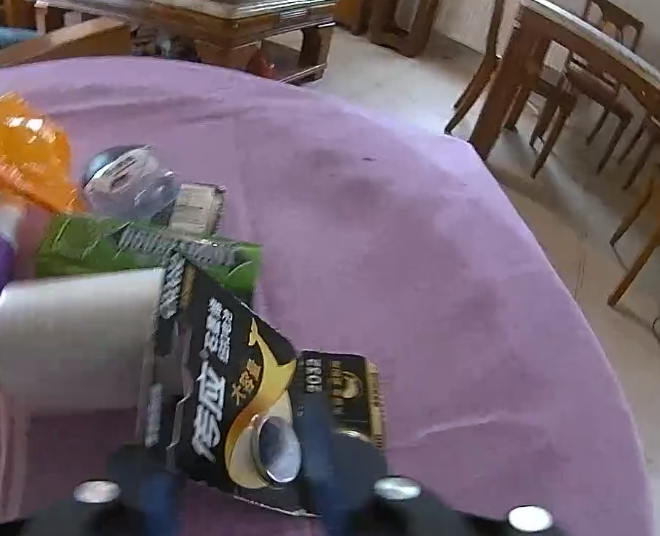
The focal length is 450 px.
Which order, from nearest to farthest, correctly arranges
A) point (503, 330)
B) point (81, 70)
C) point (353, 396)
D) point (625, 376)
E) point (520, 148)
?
point (353, 396) → point (503, 330) → point (81, 70) → point (625, 376) → point (520, 148)

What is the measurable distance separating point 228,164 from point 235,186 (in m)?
0.019

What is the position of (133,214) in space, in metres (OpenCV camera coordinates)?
(-0.077, -0.022, 0.166)

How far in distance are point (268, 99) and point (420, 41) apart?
2849 millimetres

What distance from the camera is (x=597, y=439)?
158 millimetres

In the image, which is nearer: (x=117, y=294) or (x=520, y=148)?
(x=117, y=294)

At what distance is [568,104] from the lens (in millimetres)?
1696

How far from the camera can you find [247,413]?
0.328 feet

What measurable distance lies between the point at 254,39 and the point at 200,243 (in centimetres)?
161.4

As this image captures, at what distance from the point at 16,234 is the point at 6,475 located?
9.2cm

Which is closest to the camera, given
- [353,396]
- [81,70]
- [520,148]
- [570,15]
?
[353,396]

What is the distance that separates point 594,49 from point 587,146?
137.7 cm

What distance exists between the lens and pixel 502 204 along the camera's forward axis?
264 mm

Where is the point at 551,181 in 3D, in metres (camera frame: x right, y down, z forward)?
(1.082, -0.422, 1.950)

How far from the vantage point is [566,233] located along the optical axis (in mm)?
1675

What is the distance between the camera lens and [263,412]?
10.3cm

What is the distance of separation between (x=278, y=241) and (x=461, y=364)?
92 millimetres

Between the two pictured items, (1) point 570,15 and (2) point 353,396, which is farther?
(1) point 570,15

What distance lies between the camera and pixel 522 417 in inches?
6.22

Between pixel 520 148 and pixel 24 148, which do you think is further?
pixel 520 148

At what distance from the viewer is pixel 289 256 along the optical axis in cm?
18.7

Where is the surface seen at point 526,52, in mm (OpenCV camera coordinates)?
(776, -812, 1447)

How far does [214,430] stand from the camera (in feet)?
0.298
